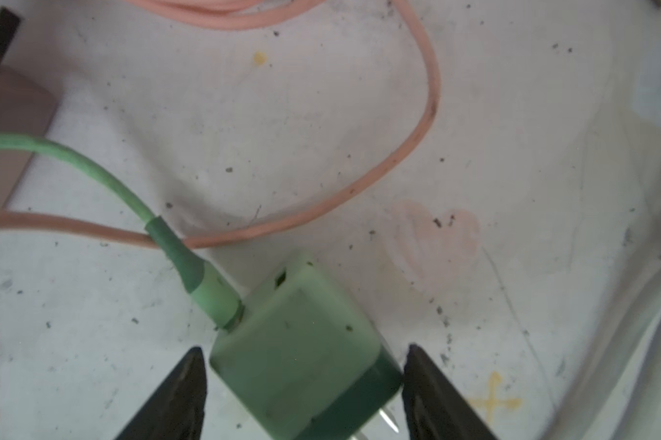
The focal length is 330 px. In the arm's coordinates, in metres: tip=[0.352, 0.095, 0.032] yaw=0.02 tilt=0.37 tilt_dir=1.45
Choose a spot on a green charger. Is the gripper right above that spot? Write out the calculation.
Green charger: pixel (305, 362)
Going straight down, the gripper lands at: (300, 365)
Offset right in the image ≈ 0.002 m
Offset up in the image ≈ 0.002 m
Image right, in the arm's axes = (cos(yaw), sin(yaw)) = (cos(0.02), sin(0.02)) = (1.000, 0.020)
Image up, in the arm's axes = (-sin(yaw), cos(yaw)) = (-0.020, 1.000)
Move = offset right * image right + offset up * image up = 0.002 * (1.000, 0.020) + 0.002 * (-0.020, 1.000) = (0.002, 0.002) m
Target = tip + move = (0.352, 0.095) + (0.002, 0.002) = (0.354, 0.097) m
Distance to move = sqrt(0.002^2 + 0.002^2) = 0.003 m
Lined up (within 0.02 m)? 0.003 < 0.02, so yes
